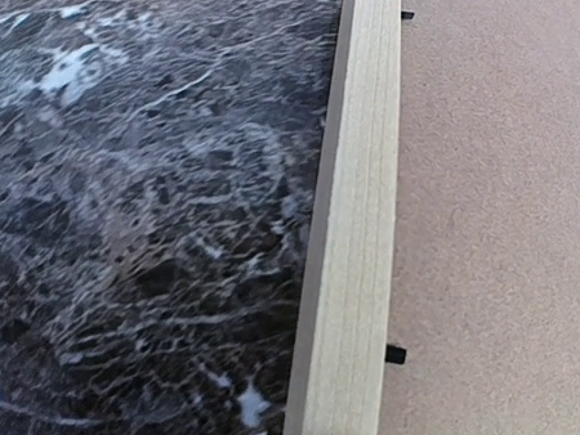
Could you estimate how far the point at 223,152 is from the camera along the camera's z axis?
142 mm

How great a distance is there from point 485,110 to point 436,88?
0.023 m

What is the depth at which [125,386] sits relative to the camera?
0.360 feet

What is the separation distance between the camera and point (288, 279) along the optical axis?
0.130m

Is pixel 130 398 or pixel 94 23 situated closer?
pixel 130 398

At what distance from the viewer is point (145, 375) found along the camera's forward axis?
0.367 ft

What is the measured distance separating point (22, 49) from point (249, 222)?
11.5 centimetres

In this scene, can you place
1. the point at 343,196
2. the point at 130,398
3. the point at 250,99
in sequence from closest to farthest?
the point at 130,398 < the point at 343,196 < the point at 250,99

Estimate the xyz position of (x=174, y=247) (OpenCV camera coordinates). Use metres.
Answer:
(-0.034, 0.009, 0.127)

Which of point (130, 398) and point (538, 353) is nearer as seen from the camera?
point (130, 398)

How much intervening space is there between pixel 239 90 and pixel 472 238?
0.097m

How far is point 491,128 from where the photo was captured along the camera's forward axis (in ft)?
0.543

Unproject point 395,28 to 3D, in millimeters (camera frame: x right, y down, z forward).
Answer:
(43, -80, 171)

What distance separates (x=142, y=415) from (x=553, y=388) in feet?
0.449

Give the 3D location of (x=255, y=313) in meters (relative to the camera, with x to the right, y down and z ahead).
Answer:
(-0.010, 0.027, 0.124)

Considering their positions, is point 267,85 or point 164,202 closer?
point 164,202

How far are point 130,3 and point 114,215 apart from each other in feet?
0.310

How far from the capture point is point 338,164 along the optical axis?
13.4 cm

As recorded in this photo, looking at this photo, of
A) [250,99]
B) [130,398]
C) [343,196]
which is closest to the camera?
[130,398]

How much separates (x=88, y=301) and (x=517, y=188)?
0.513ft

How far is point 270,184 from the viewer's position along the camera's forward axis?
5.51 inches

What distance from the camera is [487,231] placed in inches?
5.77

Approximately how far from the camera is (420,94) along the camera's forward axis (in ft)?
0.542
